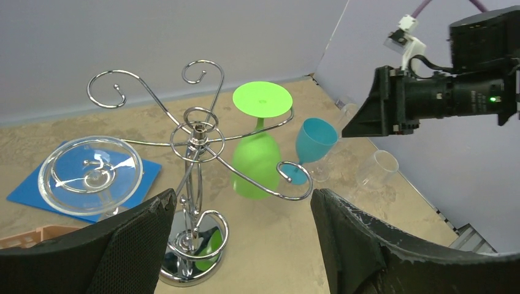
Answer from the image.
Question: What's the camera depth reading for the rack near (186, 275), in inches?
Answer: Its depth is about 18.4in.

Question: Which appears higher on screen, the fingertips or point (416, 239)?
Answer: In the picture, the fingertips appear higher than point (416, 239).

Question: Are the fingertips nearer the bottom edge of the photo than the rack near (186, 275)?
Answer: No.

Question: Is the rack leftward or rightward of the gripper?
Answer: It's left for the rack.

